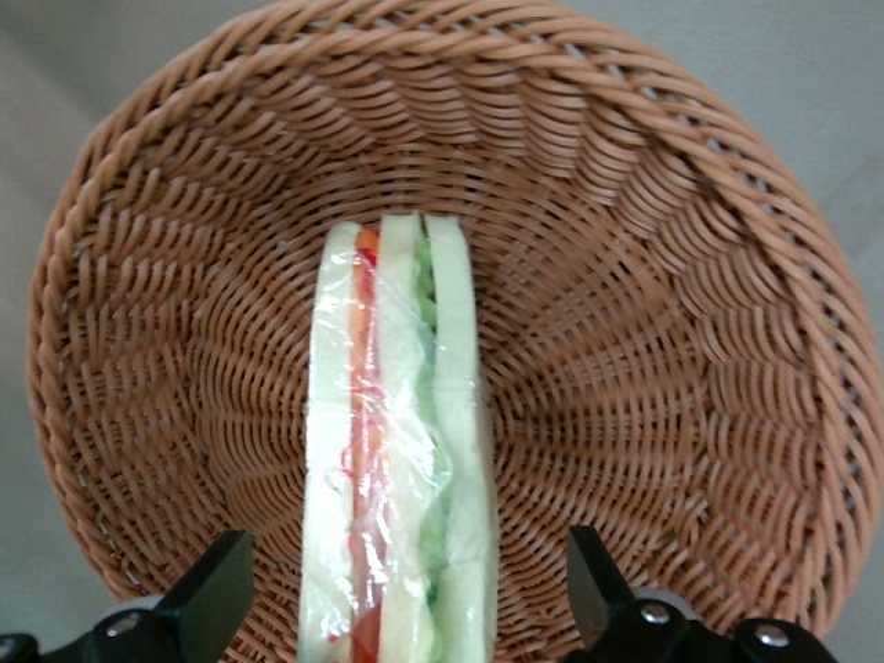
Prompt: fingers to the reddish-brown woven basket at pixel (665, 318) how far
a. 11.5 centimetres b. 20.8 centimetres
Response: a

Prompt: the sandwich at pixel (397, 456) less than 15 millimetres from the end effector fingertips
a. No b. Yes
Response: a

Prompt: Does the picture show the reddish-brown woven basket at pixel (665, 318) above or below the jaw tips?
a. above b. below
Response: a

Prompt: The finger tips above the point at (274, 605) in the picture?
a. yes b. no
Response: a

